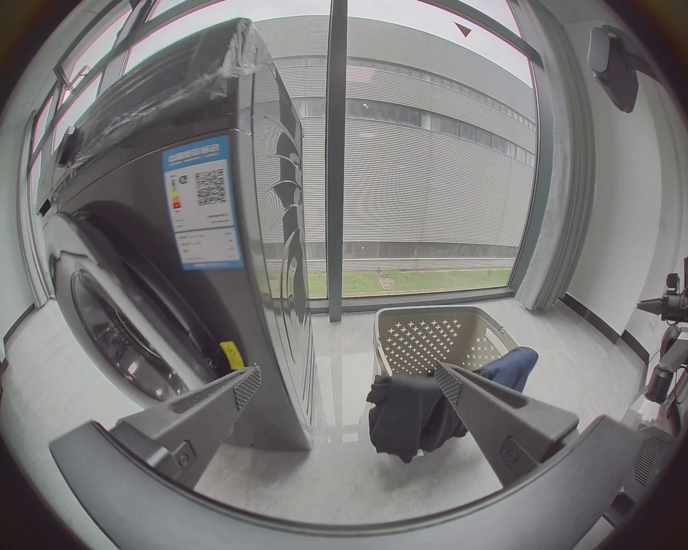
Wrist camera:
### Which is nearer in depth, the spot at (486, 246) or the spot at (251, 274)?
the spot at (251, 274)

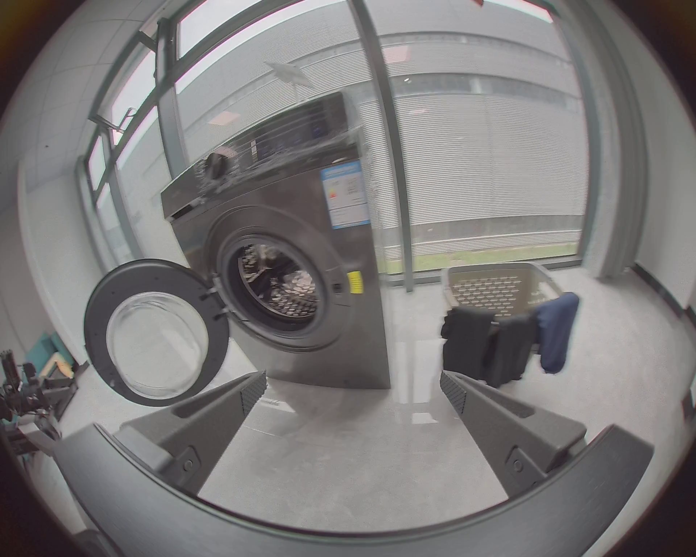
### Which is nearer in depth, the spot at (448, 168) or the spot at (493, 375)?
the spot at (493, 375)

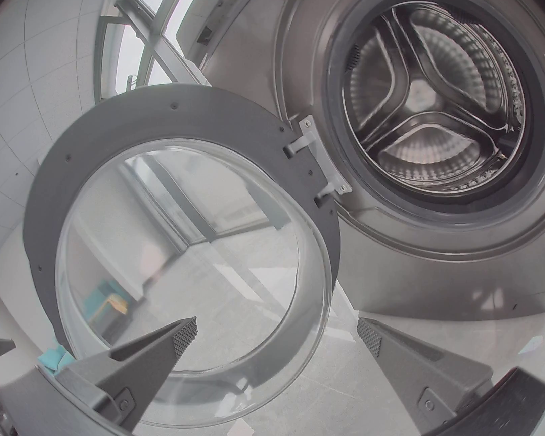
### Which is nearer in depth, the spot at (343, 155) or the spot at (396, 290)?
the spot at (343, 155)

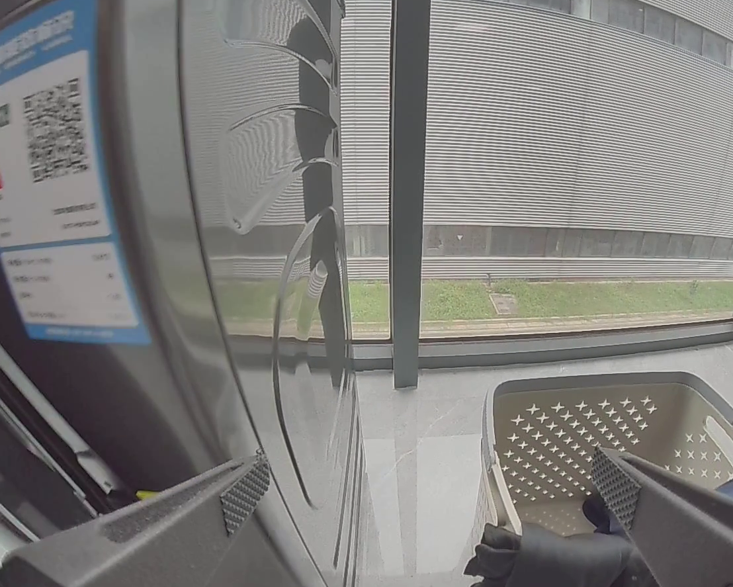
### Which is nearer in depth, the spot at (266, 90) or the spot at (383, 480)?
the spot at (266, 90)

